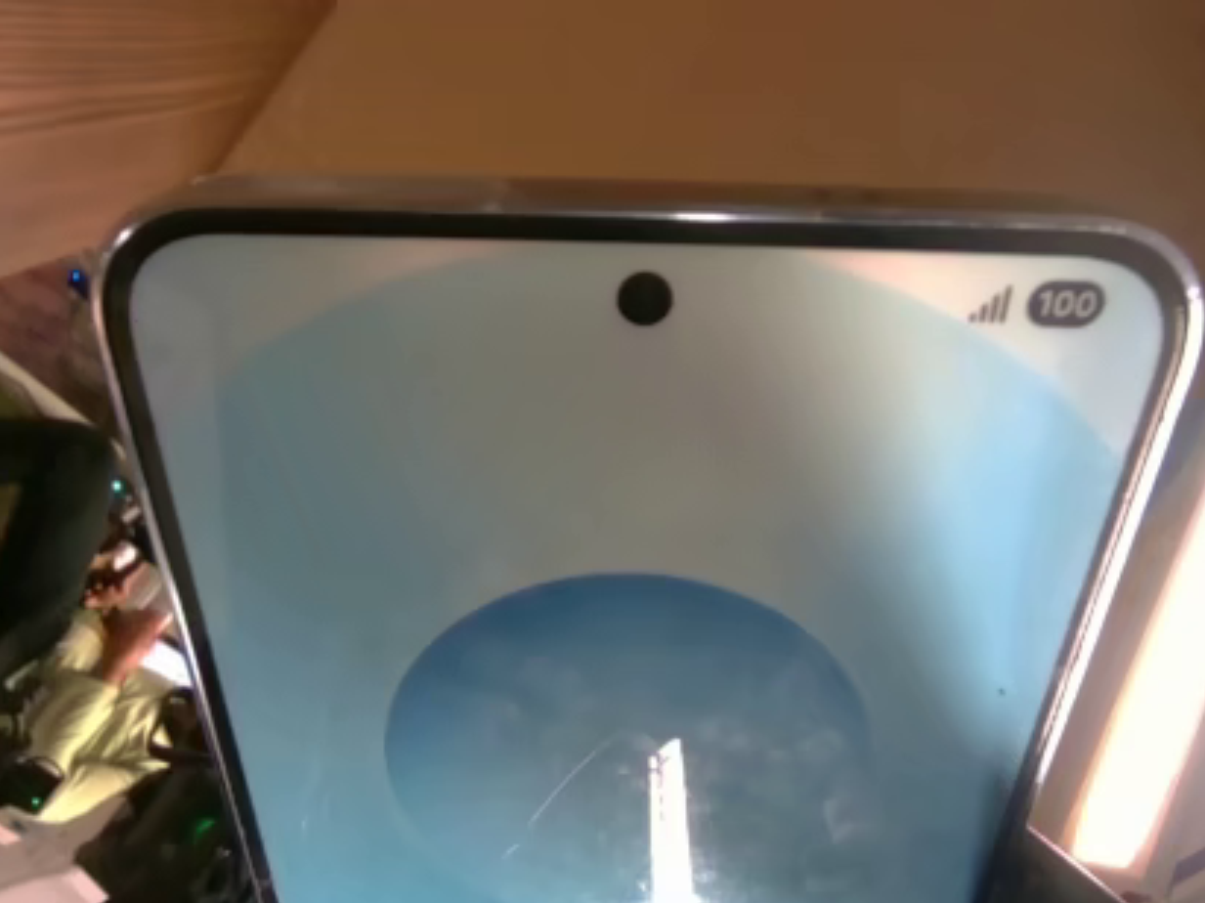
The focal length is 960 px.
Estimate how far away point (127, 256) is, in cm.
6.0
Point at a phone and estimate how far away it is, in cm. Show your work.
Position in the image: (649, 470)
Edge pixels: (180, 620), (1097, 620)
Apparent size = 1097 - 180 = 917 px
Actual size: about 6.9 cm
Distance from the camera = focal length * actual size / apparent size = 960 * 6.9 / 917 = 7.2 cm
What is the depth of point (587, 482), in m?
0.066
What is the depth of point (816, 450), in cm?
6.5
